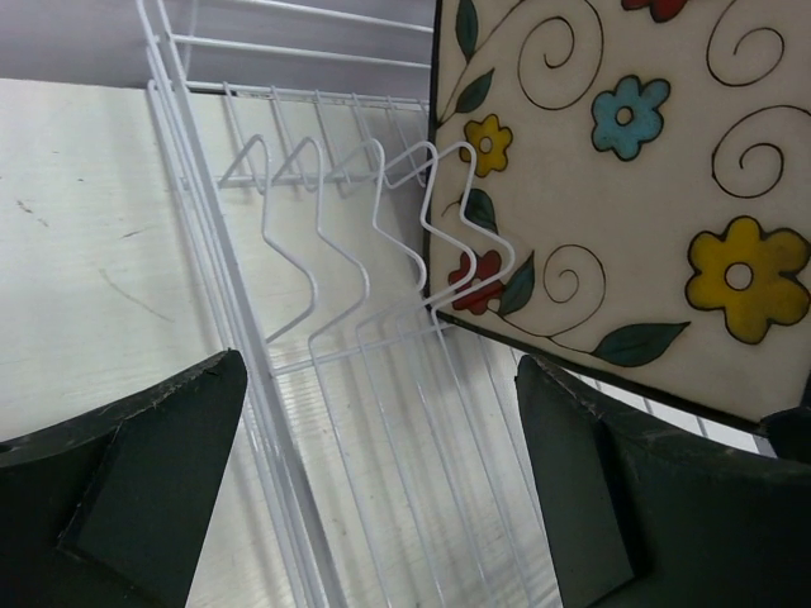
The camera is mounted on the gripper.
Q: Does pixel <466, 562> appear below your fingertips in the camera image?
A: Yes
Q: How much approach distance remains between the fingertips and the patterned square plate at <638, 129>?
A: Roughly 11.9cm
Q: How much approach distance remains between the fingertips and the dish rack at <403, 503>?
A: Roughly 1.4cm
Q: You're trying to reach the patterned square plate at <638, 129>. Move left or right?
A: Right
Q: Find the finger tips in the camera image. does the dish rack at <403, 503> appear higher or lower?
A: Lower
